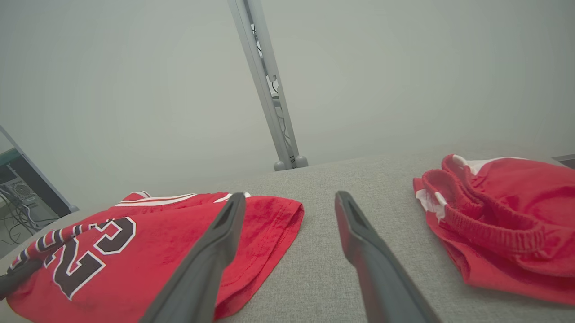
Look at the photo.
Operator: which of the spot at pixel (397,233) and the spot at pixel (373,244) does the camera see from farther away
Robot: The spot at pixel (397,233)
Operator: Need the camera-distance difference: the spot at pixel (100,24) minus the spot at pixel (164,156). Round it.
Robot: -8 inches
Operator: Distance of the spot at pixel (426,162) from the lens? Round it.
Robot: 13 inches
